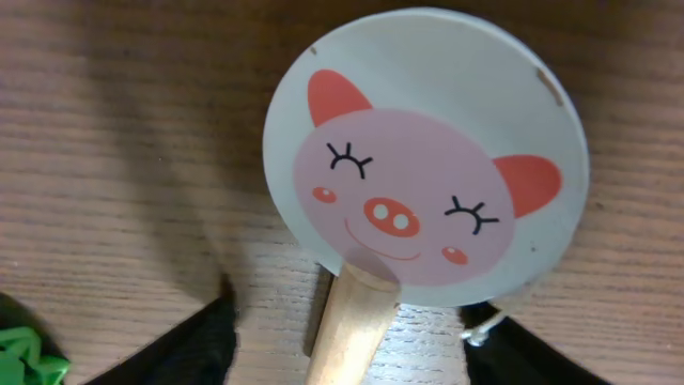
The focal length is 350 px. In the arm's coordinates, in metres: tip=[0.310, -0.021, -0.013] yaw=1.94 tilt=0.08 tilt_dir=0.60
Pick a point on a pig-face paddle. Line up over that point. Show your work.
Pig-face paddle: pixel (428, 160)
Where the gripper would land: (341, 316)
Offset right in the picture ≈ 0.012 m
Offset up in the picture ≈ 0.056 m
Picture right, in the arm's axes = (cos(yaw), sin(yaw)) = (cos(1.94), sin(1.94)) = (-0.361, 0.933)
Picture up, in the arm's axes = (-sin(yaw), cos(yaw)) = (-0.933, -0.361)
Move = offset right × picture right + offset up × picture up = 0.012 × (-0.361, 0.933) + 0.056 × (-0.933, -0.361) = (-0.057, -0.009) m
New position = tip + move = (0.310, -0.021) + (-0.057, -0.009) = (0.253, -0.030) m
Distance to move = √((-0.057)² + (-0.009)²) = 0.058 m
Lined up before moving (within 0.02 m)? 0.058 ≥ 0.02, so no
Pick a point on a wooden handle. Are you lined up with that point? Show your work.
Wooden handle: pixel (347, 332)
Where the gripper would land: (341, 316)
Offset right in the picture ≈ 0.001 m
Offset up in the picture ≈ 0.017 m (as if seen from straight overhead; perspective puts the point's pixel below the landing spot)
Picture right, in the arm's axes = (cos(yaw), sin(yaw)) = (cos(1.94), sin(1.94)) = (-0.361, 0.933)
Picture up, in the arm's axes = (-sin(yaw), cos(yaw)) = (-0.933, -0.361)
Move = offset right × picture right + offset up × picture up = 0.001 × (-0.361, 0.933) + 0.017 × (-0.933, -0.361) = (-0.016, -0.005) m
New position = tip + move = (0.310, -0.021) + (-0.016, -0.005) = (0.294, -0.026) m
Distance to move = √((-0.016)² + (-0.005)²) = 0.017 m
Lined up (within 0.02 m)? 0.017 < 0.02, so yes
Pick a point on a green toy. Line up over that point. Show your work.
Green toy: pixel (24, 358)
Where the gripper would land: (341, 316)
Offset right in the picture ≈ -0.090 m
Offset up in the picture ≈ -0.013 m
Picture right, in the arm's axes = (cos(yaw), sin(yaw)) = (cos(1.94), sin(1.94)) = (-0.361, 0.933)
Picture up, in the arm's axes = (-sin(yaw), cos(yaw)) = (-0.933, -0.361)
Move = offset right × picture right + offset up × picture up = -0.090 × (-0.361, 0.933) + (-0.013) × (-0.933, -0.361) = (0.045, -0.079) m
New position = tip + move = (0.310, -0.021) + (0.045, -0.079) = (0.355, -0.100) m
Distance to move = √(0.045² + (-0.079)²) = 0.091 m
Lined up before moving (within 0.02 m)? 0.091 ≥ 0.02, so no
